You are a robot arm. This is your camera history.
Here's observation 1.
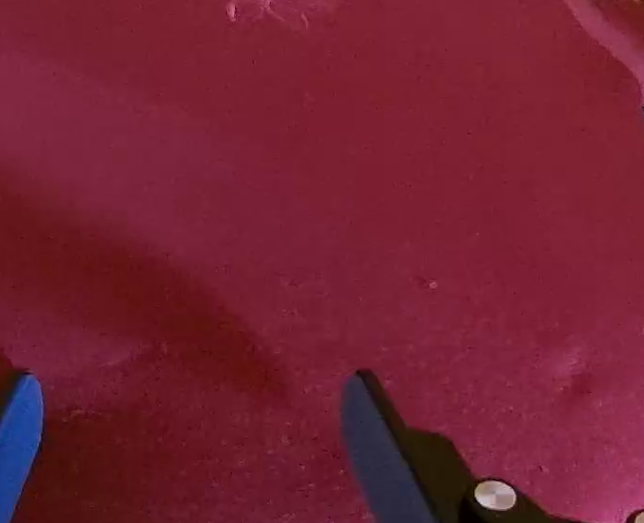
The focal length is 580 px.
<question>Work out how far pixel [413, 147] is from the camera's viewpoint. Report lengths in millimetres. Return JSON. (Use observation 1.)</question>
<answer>{"value_mm": 202}</answer>
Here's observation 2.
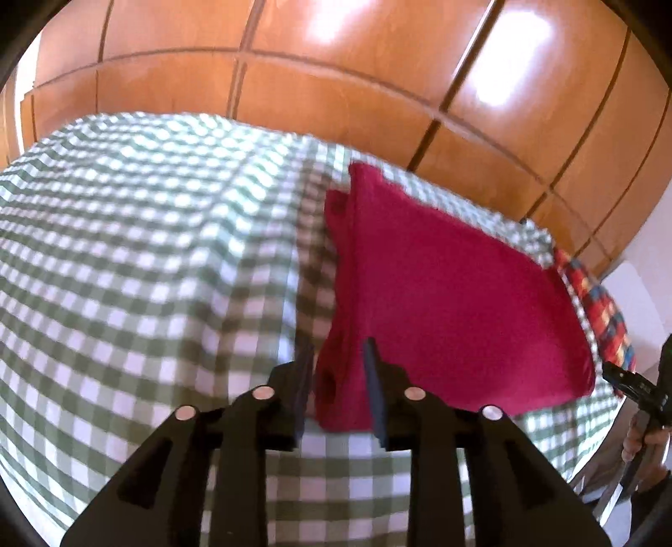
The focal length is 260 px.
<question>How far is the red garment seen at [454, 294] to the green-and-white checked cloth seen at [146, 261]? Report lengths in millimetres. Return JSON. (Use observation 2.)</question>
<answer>{"value_mm": 263}</answer>
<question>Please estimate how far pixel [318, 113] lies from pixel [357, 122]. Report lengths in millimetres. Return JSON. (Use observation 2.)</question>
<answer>{"value_mm": 77}</answer>
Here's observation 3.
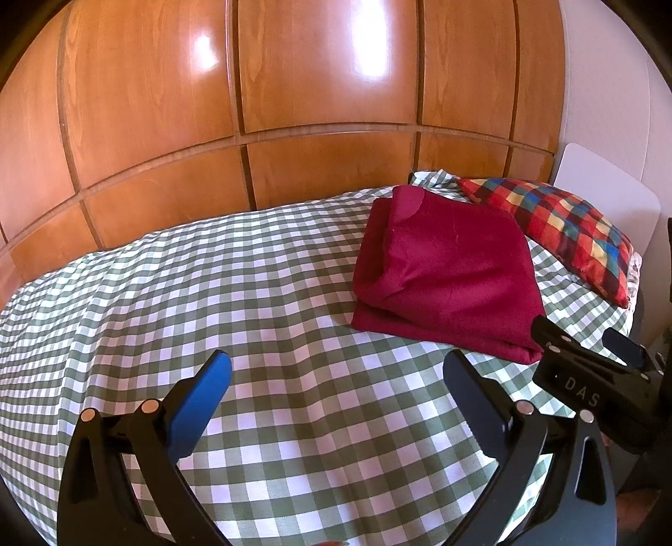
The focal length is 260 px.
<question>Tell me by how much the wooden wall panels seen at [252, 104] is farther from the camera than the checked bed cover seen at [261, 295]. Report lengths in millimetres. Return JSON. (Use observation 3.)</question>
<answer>{"value_mm": 89}</answer>
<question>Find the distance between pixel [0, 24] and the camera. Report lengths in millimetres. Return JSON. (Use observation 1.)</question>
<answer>{"value_mm": 154}</answer>
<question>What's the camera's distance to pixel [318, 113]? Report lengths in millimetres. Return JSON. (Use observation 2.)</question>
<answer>{"value_mm": 410}</answer>
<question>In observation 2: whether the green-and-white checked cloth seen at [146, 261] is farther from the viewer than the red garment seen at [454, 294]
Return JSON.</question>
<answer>{"value": false}</answer>
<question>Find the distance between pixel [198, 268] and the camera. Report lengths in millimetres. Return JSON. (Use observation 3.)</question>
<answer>{"value_mm": 324}</answer>
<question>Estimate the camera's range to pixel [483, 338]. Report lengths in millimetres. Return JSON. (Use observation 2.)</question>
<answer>{"value_mm": 195}</answer>
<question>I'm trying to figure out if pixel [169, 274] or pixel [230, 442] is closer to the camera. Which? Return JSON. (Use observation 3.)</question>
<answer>{"value": "pixel [230, 442]"}</answer>
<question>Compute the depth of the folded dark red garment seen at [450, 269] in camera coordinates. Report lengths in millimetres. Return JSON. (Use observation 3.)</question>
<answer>{"value_mm": 229}</answer>
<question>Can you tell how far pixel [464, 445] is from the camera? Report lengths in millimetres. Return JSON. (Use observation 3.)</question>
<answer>{"value_mm": 151}</answer>
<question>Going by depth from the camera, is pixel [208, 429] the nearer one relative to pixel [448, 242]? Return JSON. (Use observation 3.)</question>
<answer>{"value": true}</answer>
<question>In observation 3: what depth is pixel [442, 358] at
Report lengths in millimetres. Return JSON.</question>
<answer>{"value_mm": 218}</answer>
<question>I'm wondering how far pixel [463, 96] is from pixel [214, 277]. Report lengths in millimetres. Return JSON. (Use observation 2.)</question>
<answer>{"value_mm": 527}</answer>
